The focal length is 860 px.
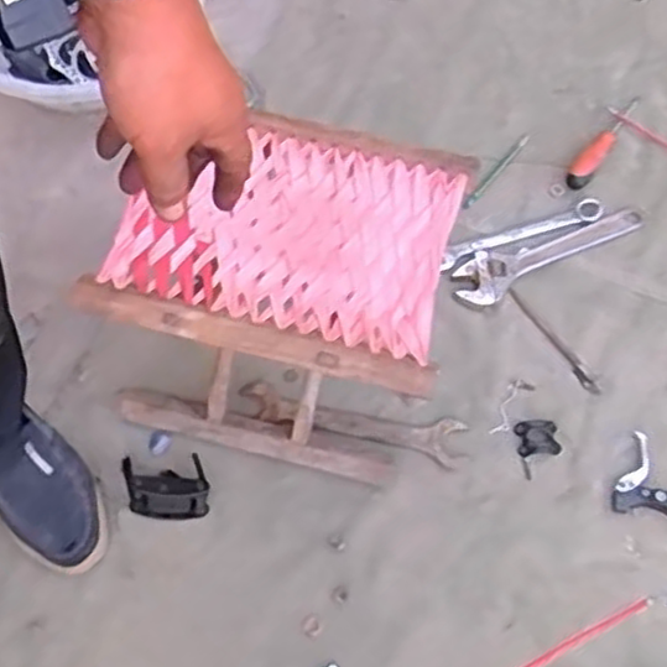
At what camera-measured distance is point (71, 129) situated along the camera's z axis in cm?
116.4

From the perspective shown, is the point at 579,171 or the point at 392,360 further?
the point at 579,171

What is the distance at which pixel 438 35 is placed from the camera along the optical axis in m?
1.258

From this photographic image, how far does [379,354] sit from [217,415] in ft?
0.971

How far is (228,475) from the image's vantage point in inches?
38.39

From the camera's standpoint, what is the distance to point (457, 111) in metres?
1.185

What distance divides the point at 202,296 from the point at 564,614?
0.507m

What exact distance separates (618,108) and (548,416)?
0.443 metres

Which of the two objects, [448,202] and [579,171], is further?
[579,171]

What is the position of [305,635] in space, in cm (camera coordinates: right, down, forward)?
(-3.0, 31.7, 91.3)

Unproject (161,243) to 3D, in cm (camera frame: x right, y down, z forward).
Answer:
(-15.6, -8.2, 77.9)

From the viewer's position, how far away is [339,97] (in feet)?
3.997

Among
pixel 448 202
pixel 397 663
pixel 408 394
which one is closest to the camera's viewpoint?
pixel 408 394

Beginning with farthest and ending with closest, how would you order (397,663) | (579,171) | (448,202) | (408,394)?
(579,171)
(397,663)
(448,202)
(408,394)

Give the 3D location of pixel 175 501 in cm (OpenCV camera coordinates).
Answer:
(-17.3, 18.3, 94.0)

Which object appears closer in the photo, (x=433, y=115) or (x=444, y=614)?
(x=444, y=614)

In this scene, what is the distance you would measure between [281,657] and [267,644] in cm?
1.9

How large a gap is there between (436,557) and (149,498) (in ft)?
1.045

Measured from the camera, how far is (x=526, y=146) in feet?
3.756

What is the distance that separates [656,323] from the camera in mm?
1057

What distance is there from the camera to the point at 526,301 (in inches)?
42.03

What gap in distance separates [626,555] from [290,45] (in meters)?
0.819

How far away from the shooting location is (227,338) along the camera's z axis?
725 millimetres
